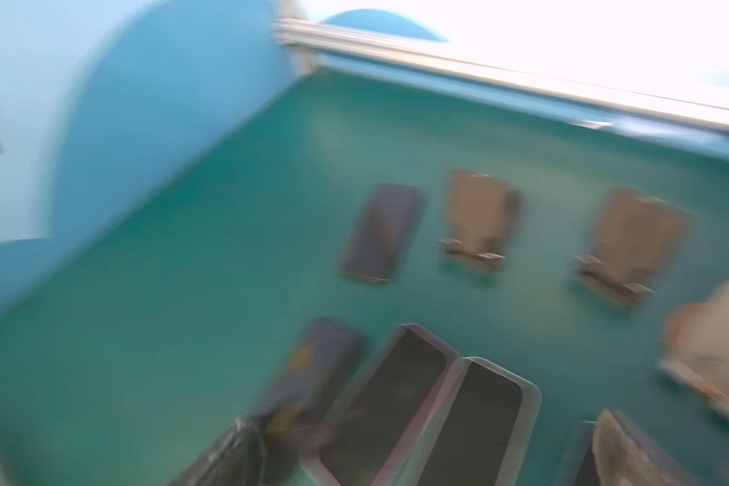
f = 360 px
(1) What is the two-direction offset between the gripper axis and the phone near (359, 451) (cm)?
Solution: 5.4cm to the left and 22.4cm down
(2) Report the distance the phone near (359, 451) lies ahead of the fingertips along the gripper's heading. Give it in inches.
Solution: roughly 6.1in
